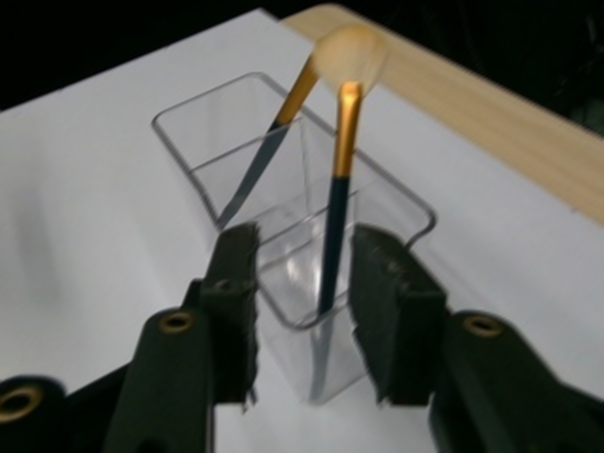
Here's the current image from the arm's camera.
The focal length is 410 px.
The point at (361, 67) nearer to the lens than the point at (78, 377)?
Yes
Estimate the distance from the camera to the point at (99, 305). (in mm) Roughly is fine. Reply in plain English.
Estimated at 245mm.
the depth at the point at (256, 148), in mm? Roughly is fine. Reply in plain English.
Approximately 185mm.
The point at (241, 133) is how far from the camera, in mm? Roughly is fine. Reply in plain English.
Its depth is about 225mm.
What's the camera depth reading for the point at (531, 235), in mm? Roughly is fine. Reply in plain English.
Around 257mm.
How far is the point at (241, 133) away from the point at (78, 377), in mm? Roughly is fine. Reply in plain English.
Roughly 163mm in a straight line.
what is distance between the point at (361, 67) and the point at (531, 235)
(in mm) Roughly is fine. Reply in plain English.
Straight line: 167mm.
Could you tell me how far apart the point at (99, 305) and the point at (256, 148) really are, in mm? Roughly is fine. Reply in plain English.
Looks like 148mm.
